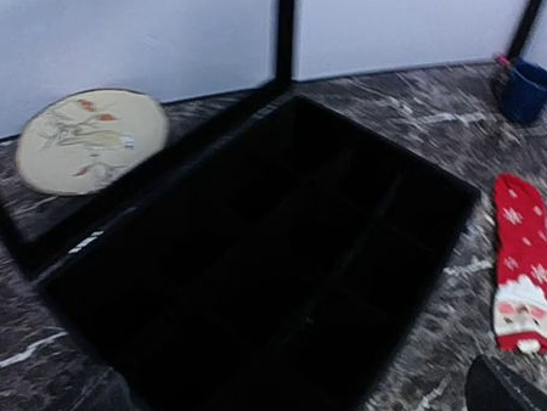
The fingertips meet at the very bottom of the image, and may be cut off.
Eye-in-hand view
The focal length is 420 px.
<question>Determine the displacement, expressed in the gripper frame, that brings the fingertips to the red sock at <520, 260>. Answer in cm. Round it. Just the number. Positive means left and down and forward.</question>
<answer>[-26, 18, 28]</answer>
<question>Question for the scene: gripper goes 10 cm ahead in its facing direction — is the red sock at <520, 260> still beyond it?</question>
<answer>Yep.</answer>
